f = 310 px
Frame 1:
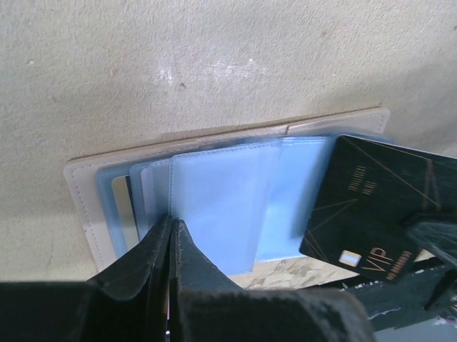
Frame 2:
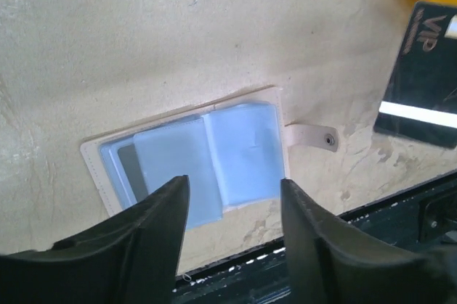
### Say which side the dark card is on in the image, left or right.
right

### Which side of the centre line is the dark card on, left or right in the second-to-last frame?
right

